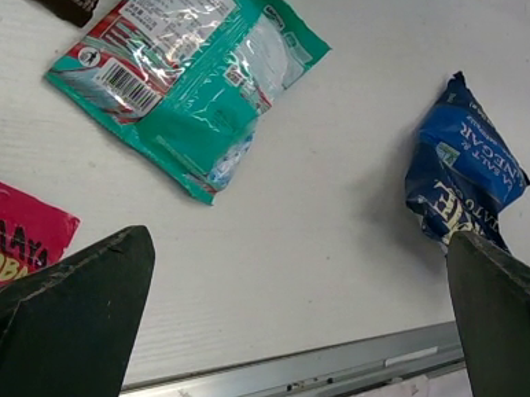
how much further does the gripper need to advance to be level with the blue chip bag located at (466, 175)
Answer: Roughly 0.234 m.
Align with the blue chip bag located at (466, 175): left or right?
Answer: Right, that's it.
